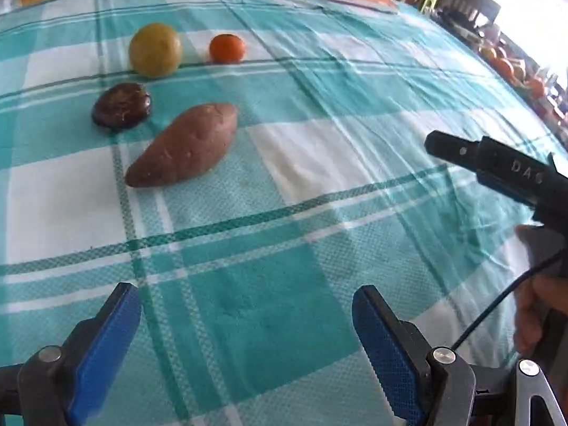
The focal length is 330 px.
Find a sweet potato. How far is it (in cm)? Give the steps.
Location: (185, 151)
Endpoints: (165, 128), (206, 172)
Apparent size = √((206 − 165)² + (172 − 128)²) = 60 px
Actual size ≈ 3.6 cm
Depth = focal length × actual size ÷ apparent size = 330 × 3.6 ÷ 60 = 19.8 cm
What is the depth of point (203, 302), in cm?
16.3
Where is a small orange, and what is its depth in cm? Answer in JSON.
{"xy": [227, 48], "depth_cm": 28.9}
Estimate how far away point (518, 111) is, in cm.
45.4
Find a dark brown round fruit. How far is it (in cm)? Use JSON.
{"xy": [120, 105], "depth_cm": 20.8}
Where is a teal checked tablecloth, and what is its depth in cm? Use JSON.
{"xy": [301, 179], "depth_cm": 22.4}
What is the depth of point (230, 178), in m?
0.215
